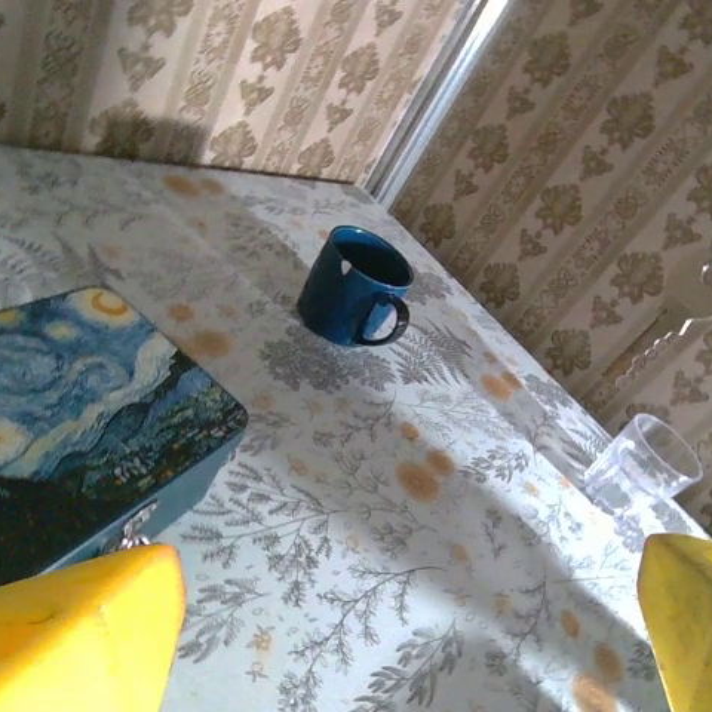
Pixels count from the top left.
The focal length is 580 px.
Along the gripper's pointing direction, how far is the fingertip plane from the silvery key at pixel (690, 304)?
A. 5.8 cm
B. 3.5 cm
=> A
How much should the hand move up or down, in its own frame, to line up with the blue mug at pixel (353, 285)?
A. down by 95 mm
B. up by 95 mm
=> A
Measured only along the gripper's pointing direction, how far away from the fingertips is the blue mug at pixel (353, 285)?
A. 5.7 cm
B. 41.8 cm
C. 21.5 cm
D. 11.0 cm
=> B
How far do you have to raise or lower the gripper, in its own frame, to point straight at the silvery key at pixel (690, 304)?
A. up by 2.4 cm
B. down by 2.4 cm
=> A
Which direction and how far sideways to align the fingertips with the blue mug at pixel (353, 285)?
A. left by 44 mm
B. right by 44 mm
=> A
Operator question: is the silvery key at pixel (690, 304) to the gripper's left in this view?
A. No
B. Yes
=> A
